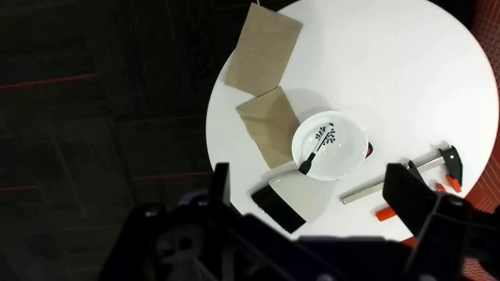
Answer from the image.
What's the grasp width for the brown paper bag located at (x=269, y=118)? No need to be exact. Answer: 10 cm
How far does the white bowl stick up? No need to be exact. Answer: 7 cm
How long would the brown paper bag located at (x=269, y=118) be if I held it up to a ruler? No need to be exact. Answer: 16 cm
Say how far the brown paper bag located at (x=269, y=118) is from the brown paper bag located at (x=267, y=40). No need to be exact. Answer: 16 cm
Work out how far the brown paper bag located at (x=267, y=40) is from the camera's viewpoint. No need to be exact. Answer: 55 cm
